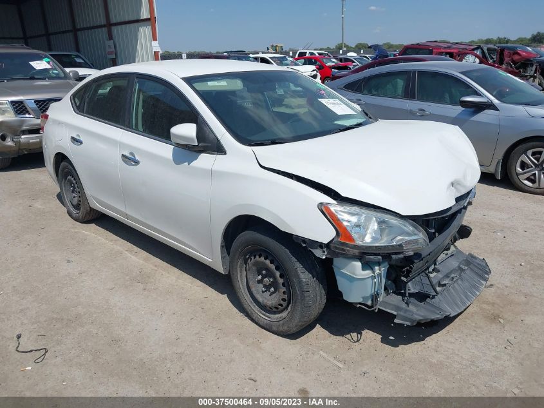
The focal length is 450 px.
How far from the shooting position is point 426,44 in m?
13.8

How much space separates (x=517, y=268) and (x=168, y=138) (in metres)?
3.22

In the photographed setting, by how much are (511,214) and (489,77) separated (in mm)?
2304

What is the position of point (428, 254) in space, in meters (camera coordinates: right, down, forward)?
(0.95, 0.31, 2.75)

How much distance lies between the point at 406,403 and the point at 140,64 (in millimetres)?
3572

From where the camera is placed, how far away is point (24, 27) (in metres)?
24.7

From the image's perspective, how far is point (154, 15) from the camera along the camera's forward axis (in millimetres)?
15203

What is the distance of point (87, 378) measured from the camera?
2.84m

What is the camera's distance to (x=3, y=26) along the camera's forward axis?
81.4 feet

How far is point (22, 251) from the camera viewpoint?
457 cm

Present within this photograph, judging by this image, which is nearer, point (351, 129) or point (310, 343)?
point (310, 343)

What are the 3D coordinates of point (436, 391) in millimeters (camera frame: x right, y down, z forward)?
(967, 1099, 2654)

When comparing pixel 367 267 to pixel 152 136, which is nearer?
pixel 367 267

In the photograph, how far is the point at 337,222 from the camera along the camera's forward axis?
2.62 metres

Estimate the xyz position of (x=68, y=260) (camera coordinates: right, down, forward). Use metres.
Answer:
(-1.96, 0.55, 4.37)

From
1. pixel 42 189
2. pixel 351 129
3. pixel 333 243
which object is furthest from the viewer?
pixel 42 189

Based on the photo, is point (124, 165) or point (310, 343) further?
point (124, 165)

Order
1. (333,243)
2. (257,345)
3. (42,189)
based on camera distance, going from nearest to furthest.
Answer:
1. (333,243)
2. (257,345)
3. (42,189)

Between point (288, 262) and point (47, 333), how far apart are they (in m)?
1.88

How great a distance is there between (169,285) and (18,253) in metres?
1.80

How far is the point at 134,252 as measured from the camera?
4512mm

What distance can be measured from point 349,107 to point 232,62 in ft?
3.83

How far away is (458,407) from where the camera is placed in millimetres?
2535
